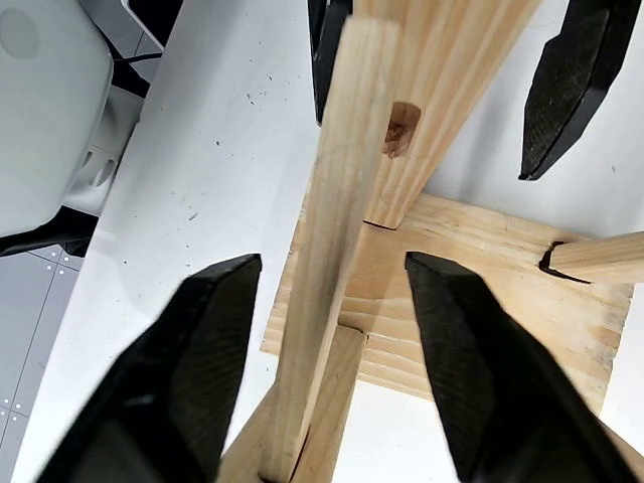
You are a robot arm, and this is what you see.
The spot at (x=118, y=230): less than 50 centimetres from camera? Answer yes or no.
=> Yes.
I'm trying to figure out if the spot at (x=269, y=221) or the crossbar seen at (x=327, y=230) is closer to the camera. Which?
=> The crossbar seen at (x=327, y=230).
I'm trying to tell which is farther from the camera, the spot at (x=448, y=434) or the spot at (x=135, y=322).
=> The spot at (x=135, y=322).
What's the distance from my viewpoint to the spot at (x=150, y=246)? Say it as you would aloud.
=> Twenty-four centimetres.
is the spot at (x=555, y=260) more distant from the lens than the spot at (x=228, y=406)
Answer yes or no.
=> Yes.
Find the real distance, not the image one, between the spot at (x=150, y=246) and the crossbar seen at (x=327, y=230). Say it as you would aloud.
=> Twenty-two centimetres.
